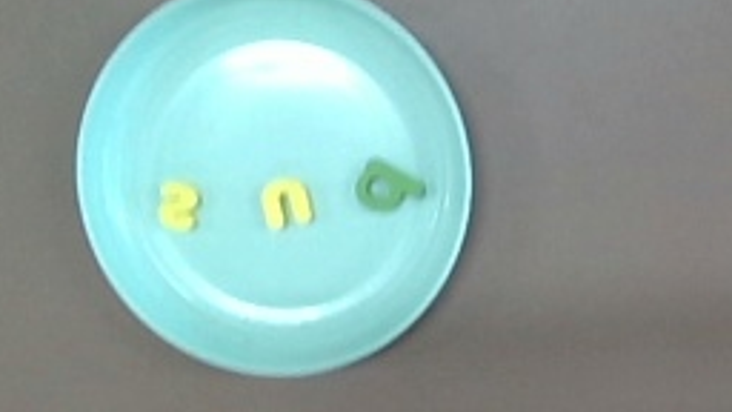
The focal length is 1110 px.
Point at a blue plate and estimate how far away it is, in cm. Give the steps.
Position in the image: (270, 144)
Edge pixels: (78, 174), (470, 174)
Size in pixels = 470 - 78 = 392 px
Actual size ≈ 19.7 cm
Depth = focal length * actual size / size in pixels = 1110 * 19.7 / 392 = 55.8 cm
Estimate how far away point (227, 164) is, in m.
0.57
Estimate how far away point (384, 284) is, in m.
0.57
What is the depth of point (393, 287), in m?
0.57
